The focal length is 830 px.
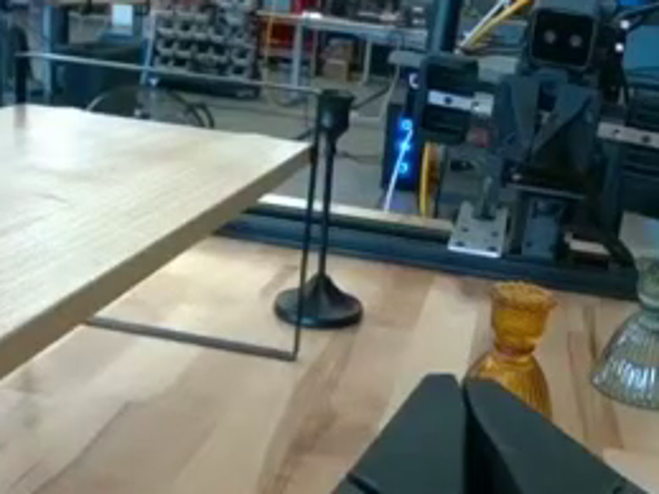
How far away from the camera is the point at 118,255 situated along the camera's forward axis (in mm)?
316

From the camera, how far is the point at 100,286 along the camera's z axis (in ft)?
0.962

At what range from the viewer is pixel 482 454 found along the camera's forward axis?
84mm

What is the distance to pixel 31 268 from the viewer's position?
29.2 centimetres

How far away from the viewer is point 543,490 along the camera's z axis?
0.071 meters

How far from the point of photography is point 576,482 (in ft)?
0.236

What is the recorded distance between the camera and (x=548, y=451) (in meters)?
0.079
